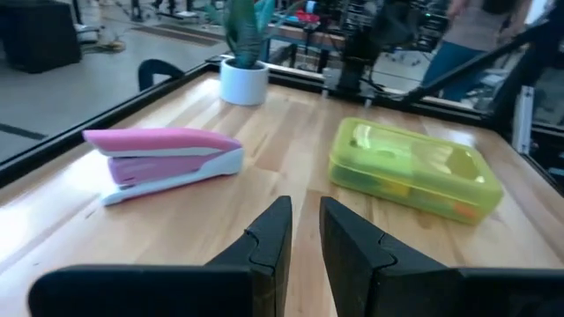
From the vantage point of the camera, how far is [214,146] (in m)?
0.343

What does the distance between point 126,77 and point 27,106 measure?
2.978 ft

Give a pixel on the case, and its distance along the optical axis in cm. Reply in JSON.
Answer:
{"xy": [410, 167], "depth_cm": 35.8}

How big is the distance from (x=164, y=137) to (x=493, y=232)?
16.16 inches

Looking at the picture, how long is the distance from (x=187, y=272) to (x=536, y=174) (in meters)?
0.661

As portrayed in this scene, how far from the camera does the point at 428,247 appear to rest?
0.316 m

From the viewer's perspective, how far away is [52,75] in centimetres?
259.2

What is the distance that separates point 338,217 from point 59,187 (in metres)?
0.353

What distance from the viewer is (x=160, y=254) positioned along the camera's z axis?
10.36 inches

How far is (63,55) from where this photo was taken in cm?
273.0

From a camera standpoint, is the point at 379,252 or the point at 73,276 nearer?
the point at 73,276

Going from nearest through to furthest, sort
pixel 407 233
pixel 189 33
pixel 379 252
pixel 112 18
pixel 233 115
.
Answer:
pixel 379 252 → pixel 407 233 → pixel 233 115 → pixel 112 18 → pixel 189 33

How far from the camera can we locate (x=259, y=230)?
0.248 feet

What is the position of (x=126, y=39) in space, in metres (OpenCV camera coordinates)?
(-2.169, -1.680, 3.893)

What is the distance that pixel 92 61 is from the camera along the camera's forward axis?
9.970 ft

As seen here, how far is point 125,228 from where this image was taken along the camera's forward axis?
0.282 metres

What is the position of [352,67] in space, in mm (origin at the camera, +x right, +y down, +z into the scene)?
(162, -224, 679)

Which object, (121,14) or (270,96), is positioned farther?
(121,14)
